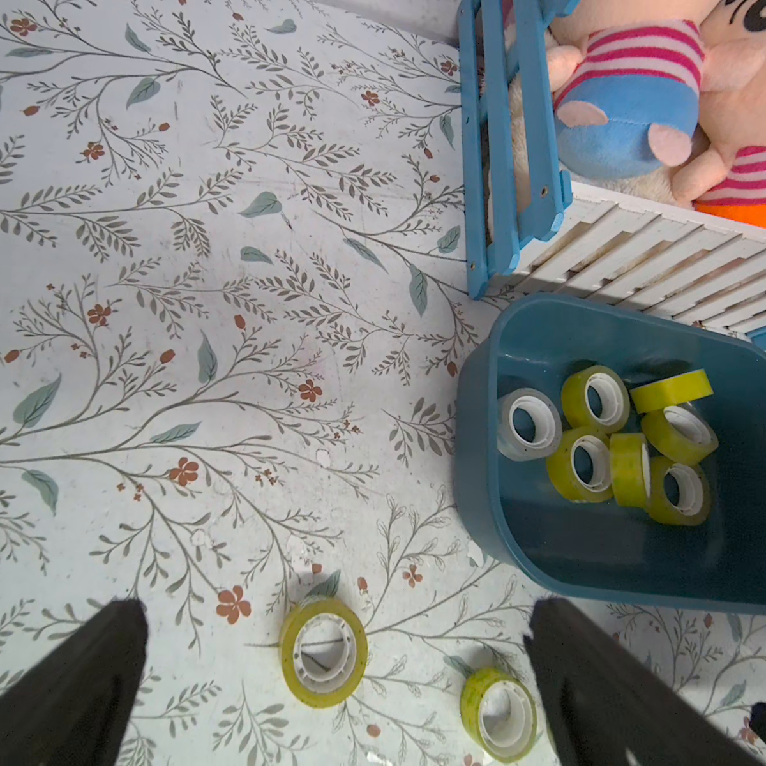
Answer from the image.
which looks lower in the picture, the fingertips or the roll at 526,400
The fingertips.

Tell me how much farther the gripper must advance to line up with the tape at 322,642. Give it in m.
0.094 m.

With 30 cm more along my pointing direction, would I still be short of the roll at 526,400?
No.

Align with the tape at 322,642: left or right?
Left.

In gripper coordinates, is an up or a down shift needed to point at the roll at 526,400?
Down.

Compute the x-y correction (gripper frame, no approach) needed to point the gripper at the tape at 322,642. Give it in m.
Left by 0.016 m / down by 0.150 m.

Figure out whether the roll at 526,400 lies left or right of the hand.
Right.

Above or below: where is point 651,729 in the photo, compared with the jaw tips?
Below.

